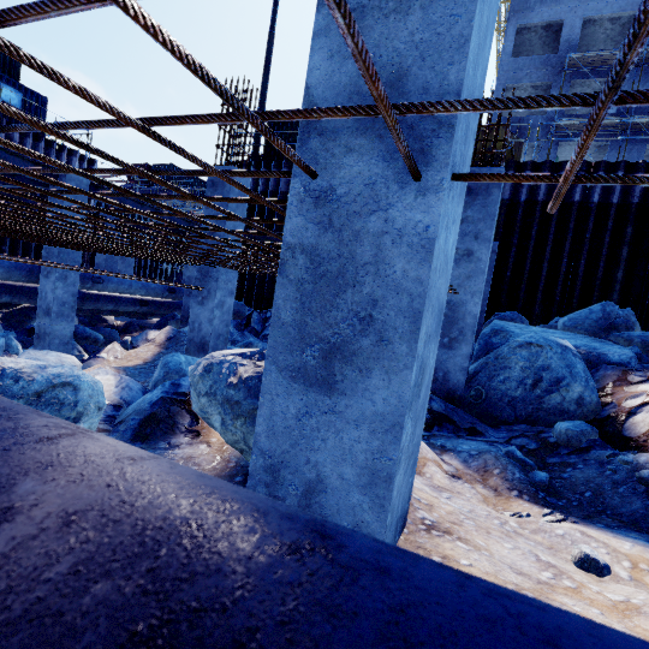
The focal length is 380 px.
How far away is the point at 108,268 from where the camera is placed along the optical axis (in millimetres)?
16657

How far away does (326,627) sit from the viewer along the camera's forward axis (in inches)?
13.4

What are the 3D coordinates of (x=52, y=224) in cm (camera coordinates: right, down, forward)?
(-348, -127, 509)

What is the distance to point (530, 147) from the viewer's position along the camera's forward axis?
28.1 m

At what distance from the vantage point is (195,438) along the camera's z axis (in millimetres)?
2955

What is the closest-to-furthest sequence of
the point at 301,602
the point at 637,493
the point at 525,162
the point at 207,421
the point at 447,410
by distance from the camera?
the point at 301,602 → the point at 207,421 → the point at 637,493 → the point at 447,410 → the point at 525,162

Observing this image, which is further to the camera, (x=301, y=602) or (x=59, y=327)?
(x=59, y=327)

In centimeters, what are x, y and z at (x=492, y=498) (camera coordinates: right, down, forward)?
(162, 168, 360)

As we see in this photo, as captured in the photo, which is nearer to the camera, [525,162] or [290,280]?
[290,280]

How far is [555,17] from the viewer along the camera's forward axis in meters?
26.2

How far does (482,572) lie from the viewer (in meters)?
1.67

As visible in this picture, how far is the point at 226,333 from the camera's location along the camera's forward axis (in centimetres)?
841

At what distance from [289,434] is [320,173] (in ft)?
3.39

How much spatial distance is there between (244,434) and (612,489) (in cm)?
371

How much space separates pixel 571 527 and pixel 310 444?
2507 millimetres

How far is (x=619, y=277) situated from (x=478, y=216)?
27.3ft

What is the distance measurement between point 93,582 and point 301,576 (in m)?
0.21

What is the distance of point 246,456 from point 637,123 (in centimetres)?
3146

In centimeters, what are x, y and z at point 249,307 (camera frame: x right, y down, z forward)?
(-299, -67, 1556)

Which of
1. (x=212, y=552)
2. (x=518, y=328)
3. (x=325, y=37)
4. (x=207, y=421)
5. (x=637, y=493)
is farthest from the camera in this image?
(x=518, y=328)

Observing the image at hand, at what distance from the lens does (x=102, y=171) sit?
2.12m

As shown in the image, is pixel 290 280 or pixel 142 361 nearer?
pixel 290 280

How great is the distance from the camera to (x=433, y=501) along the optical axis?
2.52m
